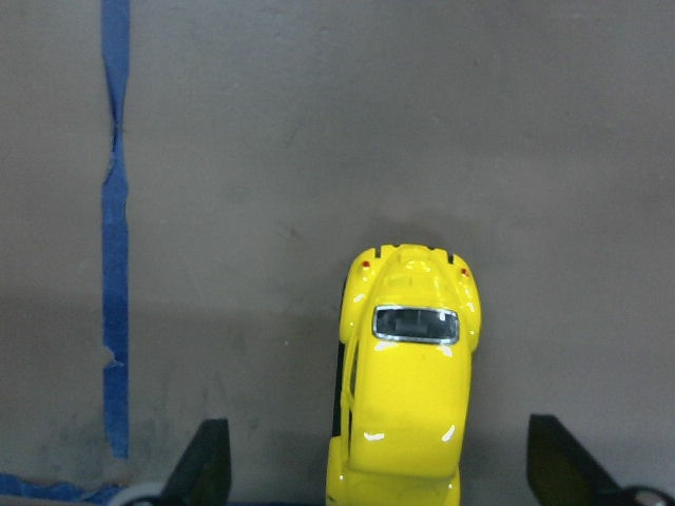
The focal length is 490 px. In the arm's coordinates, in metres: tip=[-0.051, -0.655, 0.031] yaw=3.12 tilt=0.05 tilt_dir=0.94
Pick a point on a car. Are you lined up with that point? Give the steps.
Car: at (411, 300)
Going straight down, the gripper lands at: (377, 432)
Offset right in the picture ≈ 0.010 m
Offset up in the picture ≈ 0.046 m
Picture right, in the arm's axes = (cos(yaw), sin(yaw)) = (cos(3.12), sin(3.12)) = (-1.000, 0.022)
Picture up, in the arm's axes = (-sin(yaw), cos(yaw)) = (-0.022, -1.000)
Move = offset right * picture right + offset up * picture up = 0.010 * (-1.000, 0.022) + 0.046 * (-0.022, -1.000) = (-0.011, -0.046) m
New position = tip + move = (-0.051, -0.655) + (-0.011, -0.046) = (-0.062, -0.701) m
Distance to move = sqrt((-0.011)^2 + (-0.046)^2) = 0.047 m
Lined up (within 0.02 m)? 0.047 >= 0.02, so no
